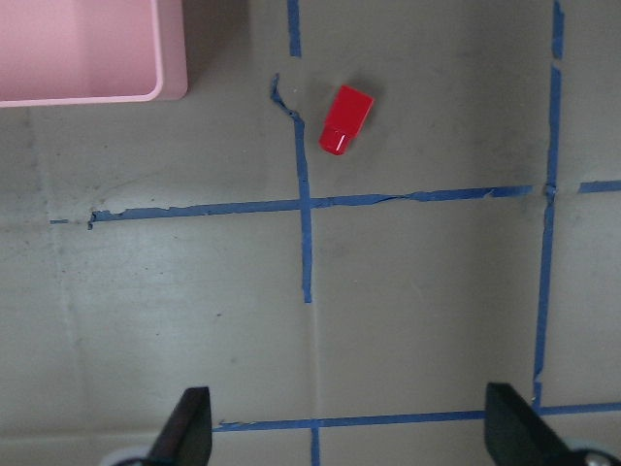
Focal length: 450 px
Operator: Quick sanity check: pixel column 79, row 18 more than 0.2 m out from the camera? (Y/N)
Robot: Y
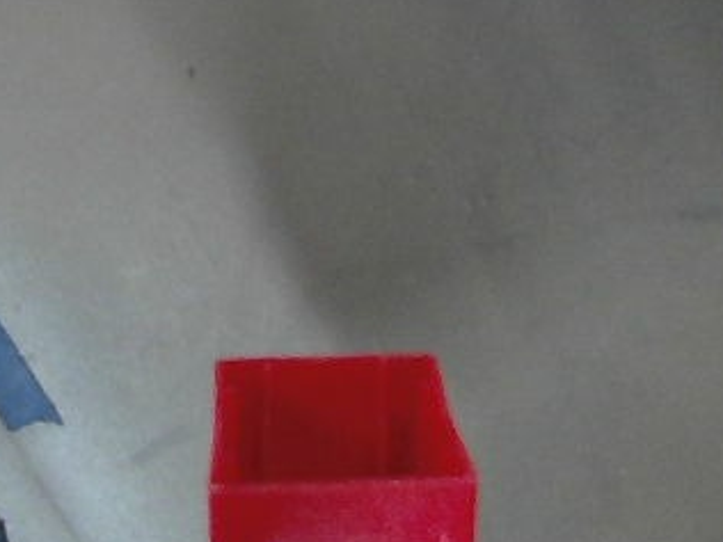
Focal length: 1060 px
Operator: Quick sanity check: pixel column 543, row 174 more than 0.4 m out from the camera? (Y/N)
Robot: N
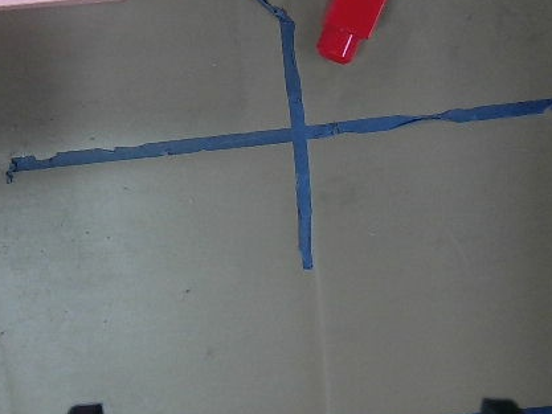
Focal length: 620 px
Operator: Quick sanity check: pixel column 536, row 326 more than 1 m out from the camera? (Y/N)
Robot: N
